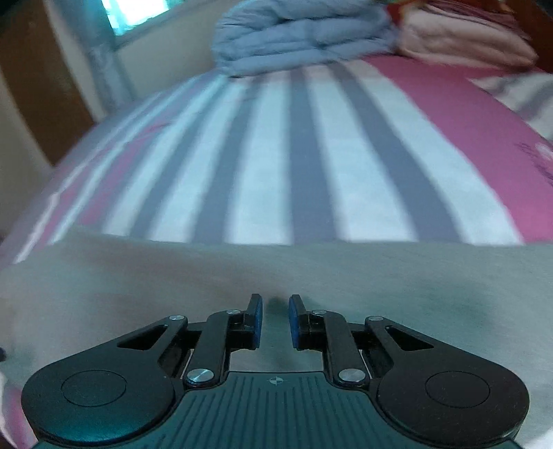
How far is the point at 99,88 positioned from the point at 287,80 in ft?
5.237

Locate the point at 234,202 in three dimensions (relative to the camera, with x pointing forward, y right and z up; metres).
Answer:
(0.240, -0.042, 0.036)

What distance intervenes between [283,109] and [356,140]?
155mm

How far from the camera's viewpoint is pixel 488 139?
0.208 meters

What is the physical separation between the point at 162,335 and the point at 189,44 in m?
1.684

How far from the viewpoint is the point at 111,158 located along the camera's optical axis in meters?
0.470

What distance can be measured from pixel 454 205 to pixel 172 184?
305 mm

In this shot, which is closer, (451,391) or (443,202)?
(451,391)

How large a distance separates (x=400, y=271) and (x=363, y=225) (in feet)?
0.189

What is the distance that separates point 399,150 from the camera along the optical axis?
0.750 feet

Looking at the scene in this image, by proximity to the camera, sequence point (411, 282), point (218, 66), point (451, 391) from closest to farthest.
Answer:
point (451, 391), point (411, 282), point (218, 66)

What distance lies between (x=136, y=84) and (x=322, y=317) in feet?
6.146

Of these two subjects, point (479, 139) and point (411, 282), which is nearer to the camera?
point (411, 282)

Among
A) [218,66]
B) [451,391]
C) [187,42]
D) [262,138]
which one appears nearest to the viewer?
[451,391]

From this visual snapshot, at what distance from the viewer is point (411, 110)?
277 millimetres

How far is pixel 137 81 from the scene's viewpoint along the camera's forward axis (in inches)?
50.36

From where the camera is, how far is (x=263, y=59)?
583 millimetres

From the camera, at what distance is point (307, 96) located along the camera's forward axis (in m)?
0.373

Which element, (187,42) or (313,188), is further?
(187,42)

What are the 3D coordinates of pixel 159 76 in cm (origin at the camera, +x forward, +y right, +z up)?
(127.1, -75.8, 104.8)

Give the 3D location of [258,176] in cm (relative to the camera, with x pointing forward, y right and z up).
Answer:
(25.7, -2.0, 6.6)

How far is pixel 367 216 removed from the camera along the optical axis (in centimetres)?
18.7

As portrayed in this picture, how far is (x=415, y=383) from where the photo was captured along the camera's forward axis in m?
0.050
